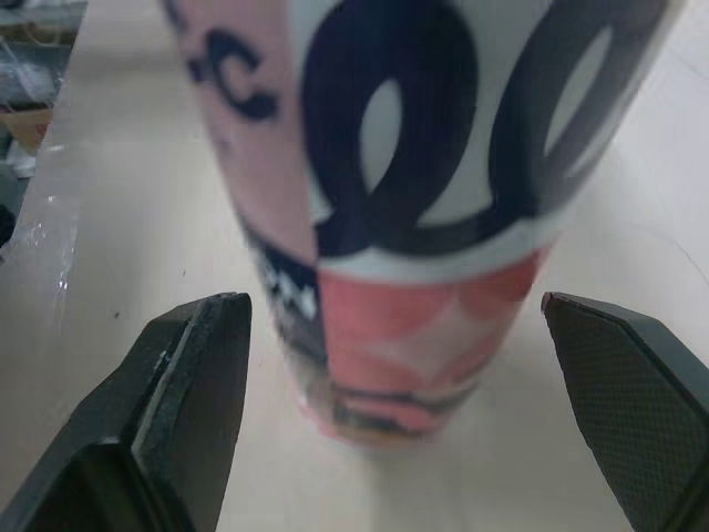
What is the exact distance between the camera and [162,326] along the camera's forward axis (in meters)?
0.072

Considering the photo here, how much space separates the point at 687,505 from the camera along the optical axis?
2.40 inches

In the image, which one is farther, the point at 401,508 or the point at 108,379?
the point at 401,508

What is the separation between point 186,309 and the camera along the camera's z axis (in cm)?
7.7

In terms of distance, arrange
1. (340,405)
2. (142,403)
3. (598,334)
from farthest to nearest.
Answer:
1. (340,405)
2. (598,334)
3. (142,403)

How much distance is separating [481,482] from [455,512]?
0.011 m

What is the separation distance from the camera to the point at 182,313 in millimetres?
76

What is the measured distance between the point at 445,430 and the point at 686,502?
7.4 cm

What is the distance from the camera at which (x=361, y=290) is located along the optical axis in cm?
7.0

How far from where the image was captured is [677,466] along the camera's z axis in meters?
0.061

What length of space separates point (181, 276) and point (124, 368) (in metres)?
0.111

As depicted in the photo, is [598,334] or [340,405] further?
[340,405]

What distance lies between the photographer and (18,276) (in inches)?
6.60

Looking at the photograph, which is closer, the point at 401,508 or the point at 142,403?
the point at 142,403

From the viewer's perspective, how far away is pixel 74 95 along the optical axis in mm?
246

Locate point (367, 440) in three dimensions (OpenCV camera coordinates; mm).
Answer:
(3, 51, 127)

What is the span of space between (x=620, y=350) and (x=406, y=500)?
7.7 centimetres

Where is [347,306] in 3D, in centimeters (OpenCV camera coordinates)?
(-0.2, 0.7, 7.4)

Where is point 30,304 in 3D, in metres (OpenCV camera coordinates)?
(-0.123, 0.014, 0.160)

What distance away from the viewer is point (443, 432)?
0.130 meters

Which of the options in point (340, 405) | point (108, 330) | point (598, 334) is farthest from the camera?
point (108, 330)

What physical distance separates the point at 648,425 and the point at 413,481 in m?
0.074

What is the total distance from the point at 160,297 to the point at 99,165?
92mm
